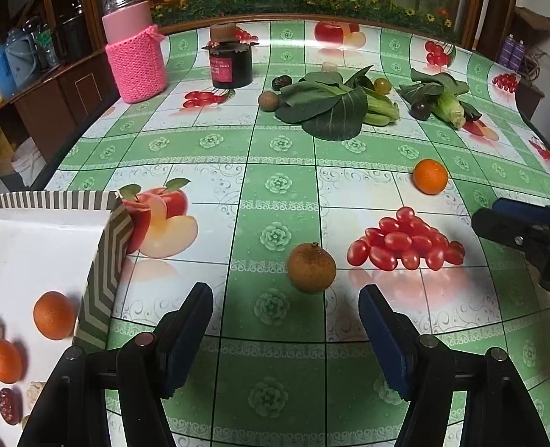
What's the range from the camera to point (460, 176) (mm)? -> Approx. 211 mm.
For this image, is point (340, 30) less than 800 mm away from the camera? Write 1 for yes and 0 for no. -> 1
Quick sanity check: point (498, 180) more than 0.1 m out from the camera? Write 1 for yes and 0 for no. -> 1
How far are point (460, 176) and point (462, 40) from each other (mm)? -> Approx. 1289 mm.
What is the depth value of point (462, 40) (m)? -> Approx. 0.805 m.
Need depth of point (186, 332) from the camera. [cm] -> Approx. 8.5 cm.
